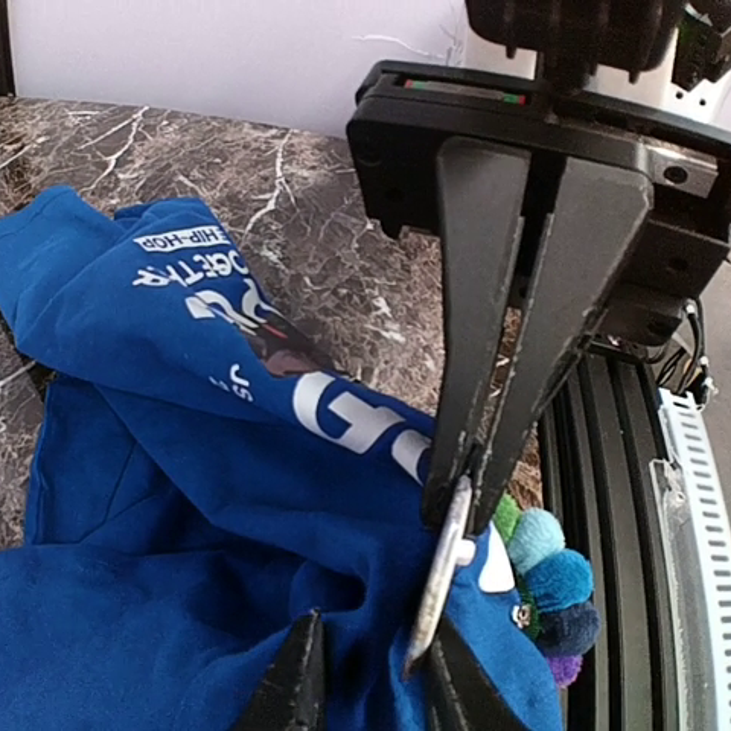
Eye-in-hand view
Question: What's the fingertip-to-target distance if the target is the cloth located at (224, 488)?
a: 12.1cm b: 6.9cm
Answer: a: 12.1cm

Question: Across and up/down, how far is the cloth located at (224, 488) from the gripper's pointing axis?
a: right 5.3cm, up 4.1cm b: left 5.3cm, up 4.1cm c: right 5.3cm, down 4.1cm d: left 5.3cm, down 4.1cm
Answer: d: left 5.3cm, down 4.1cm

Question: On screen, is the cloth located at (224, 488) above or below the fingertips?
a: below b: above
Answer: b: above

